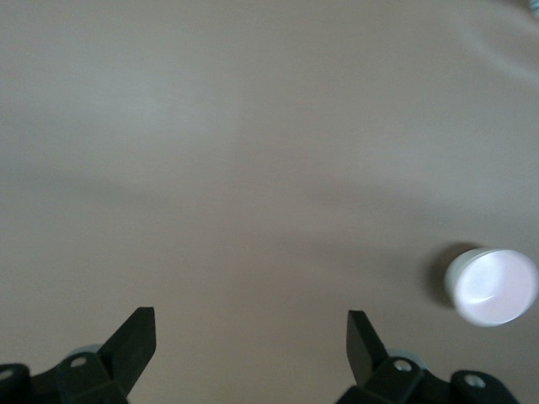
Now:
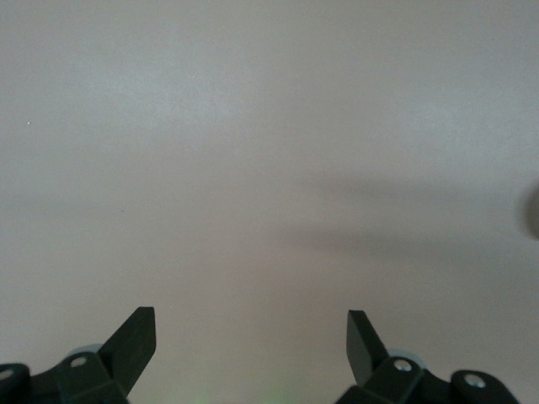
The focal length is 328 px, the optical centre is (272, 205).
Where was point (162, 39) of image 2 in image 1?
[62, 57]
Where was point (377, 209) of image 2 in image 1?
[273, 258]
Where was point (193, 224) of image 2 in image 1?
[80, 251]
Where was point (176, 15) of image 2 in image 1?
[78, 35]
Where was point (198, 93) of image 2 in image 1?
[95, 117]
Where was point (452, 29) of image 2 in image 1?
[361, 85]
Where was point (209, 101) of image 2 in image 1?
[106, 127]
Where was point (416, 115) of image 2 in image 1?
[319, 166]
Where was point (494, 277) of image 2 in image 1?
[391, 341]
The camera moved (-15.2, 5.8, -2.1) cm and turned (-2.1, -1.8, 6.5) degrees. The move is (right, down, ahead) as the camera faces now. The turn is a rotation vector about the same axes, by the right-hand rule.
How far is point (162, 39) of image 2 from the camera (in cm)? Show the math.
Same point in image 1: (62, 57)
Lens distortion: small
With the camera's turn undone = (62, 57) rotated by (2.1, 1.8, -6.5) degrees = (57, 70)
Shift in x = 57 - 162 = -105 px
Pixels from centre = 57 - 272 = -215 px
Depth = (focal length · move right - pixels from centre · move ahead) / shift = (328 · (-15.2) - (-215) · (-2.1)) / (-105) = (-4985.6 - 451.5) / (-105) = -5437.1 / (-105) = 51.8 cm
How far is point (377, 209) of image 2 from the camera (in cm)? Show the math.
Same point in image 1: (273, 258)
Lens distortion: small
With the camera's turn undone = (273, 258) rotated by (2.1, 1.8, -6.5) degrees = (289, 245)
Shift in x = 289 - 377 = -88 px
Pixels from centre = 289 - 272 = 17 px
Depth = (focal length · move right - pixels from centre · move ahead) / shift = (328 · (-15.2) - 17 · (-2.1)) / (-88) = (-4985.6 - (-35.7)) / (-88) = -4949.9 / (-88) = 56.2 cm
